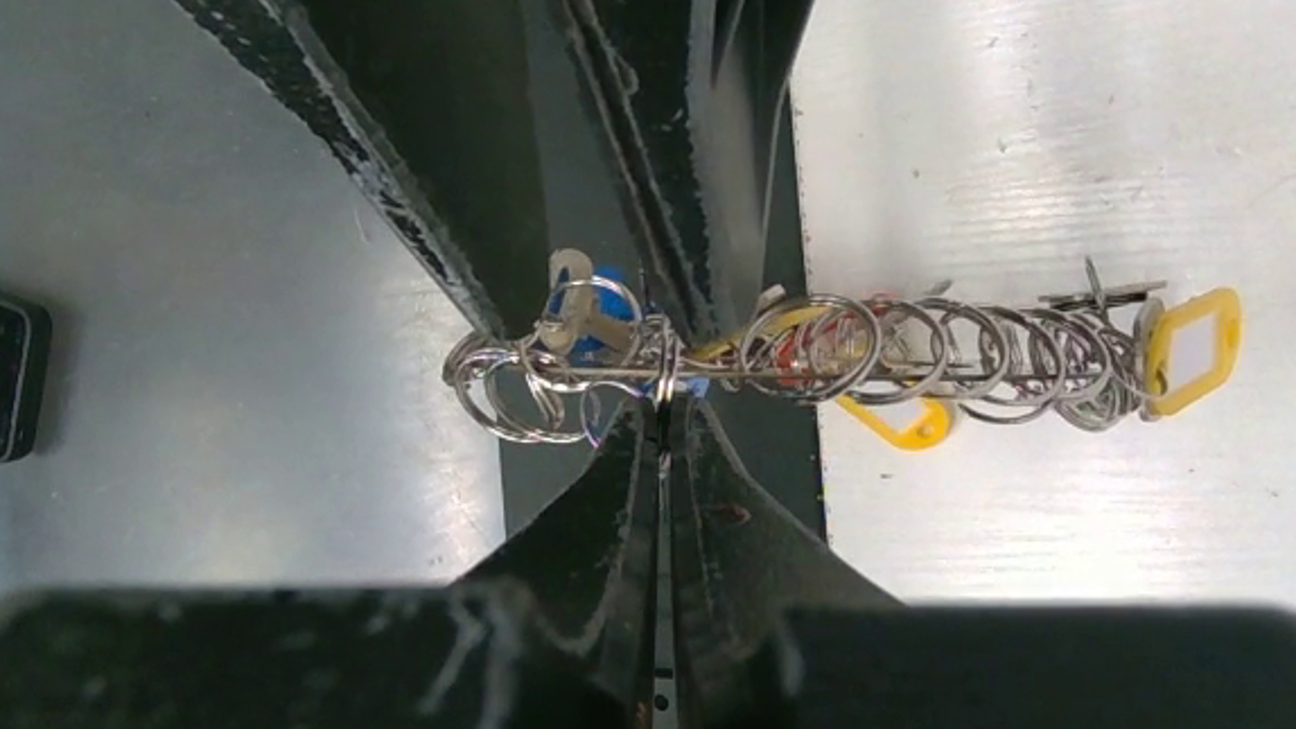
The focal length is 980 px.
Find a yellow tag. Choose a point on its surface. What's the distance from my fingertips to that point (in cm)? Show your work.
Where the fingertips would meet: pixel (666, 418), depth ≈ 14.9 cm
Yellow tag: pixel (1213, 305), depth ≈ 30.1 cm
Forward = object depth - fingertip depth = 30.1 - 14.9 = 15.2 cm
Right of the fingertips ≈ 16.8 cm
Down from the fingertips ≈ -1.7 cm
Total distance = √(forward² + right² + down²) = √(15.2² + 16.8² + (-1.7)²) = 22.7 cm
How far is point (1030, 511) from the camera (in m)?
0.320
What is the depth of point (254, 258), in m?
0.431
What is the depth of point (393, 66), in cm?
10.5
